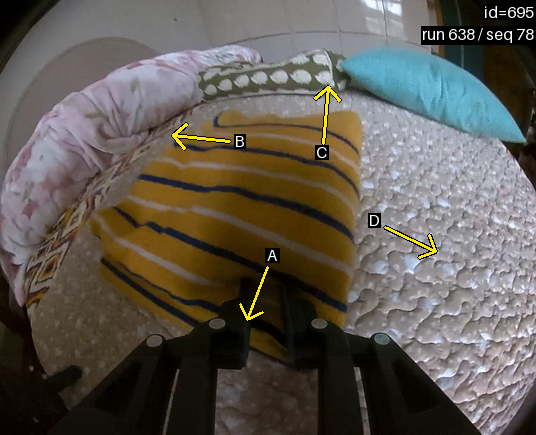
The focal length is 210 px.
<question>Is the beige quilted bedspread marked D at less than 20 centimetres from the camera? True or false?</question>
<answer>true</answer>
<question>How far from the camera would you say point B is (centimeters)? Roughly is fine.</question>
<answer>41 centimetres</answer>
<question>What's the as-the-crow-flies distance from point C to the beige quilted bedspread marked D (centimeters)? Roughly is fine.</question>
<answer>40 centimetres</answer>
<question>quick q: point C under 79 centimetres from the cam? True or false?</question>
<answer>true</answer>
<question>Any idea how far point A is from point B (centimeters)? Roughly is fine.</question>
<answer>46 centimetres</answer>
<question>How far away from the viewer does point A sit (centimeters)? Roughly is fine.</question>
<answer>8 centimetres</answer>
